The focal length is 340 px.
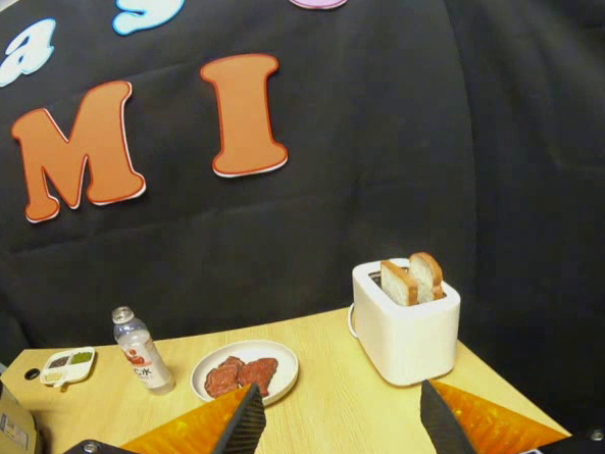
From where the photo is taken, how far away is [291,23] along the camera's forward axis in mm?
593

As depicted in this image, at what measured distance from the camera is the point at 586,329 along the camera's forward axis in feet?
1.555

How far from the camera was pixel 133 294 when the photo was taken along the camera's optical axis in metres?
0.676

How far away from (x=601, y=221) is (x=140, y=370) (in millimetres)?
912

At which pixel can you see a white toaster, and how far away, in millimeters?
(405,329), 380 millimeters

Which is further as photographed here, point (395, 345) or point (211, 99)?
point (211, 99)

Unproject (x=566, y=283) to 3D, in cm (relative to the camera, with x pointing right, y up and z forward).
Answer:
(56.4, -13.0, 52.6)

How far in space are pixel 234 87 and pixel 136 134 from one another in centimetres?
23.1

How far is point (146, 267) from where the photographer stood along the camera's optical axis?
66.8 cm

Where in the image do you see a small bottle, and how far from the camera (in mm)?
[141,352], 461 mm

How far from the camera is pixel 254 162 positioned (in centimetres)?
65.1

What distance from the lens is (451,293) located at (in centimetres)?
39.7

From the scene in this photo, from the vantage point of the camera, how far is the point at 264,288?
0.710 meters

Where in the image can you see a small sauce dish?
(64, 363)

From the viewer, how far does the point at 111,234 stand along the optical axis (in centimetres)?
64.2

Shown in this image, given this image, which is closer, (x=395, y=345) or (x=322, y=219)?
(x=395, y=345)

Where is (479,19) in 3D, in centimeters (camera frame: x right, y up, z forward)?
(42.4, 61.6, 58.5)

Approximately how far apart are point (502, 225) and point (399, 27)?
60.4 cm

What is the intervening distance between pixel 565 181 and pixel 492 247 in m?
0.277
